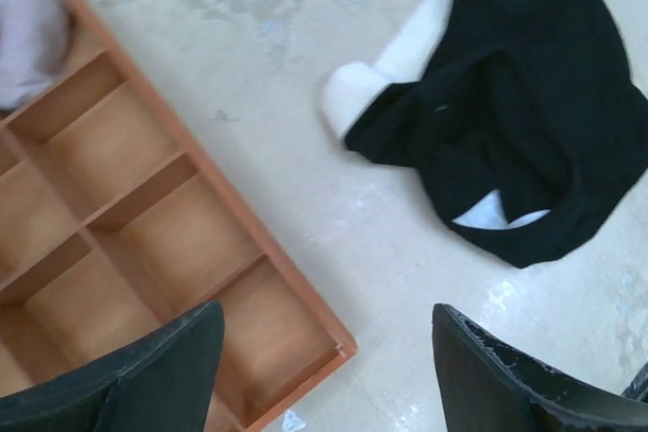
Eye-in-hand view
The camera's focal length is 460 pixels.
Is the black fabric at (x=523, y=118) positioned to the left or right of the gripper in this frame? Return JSON. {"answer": "right"}
Is the pink cloth at (x=19, y=1) sitting left or right of the fingertips? Return JSON. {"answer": "left"}
Along the approach direction, how far is the black fabric at (x=523, y=118) past the fingertips? Use mm. Return JSON. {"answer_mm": 202}
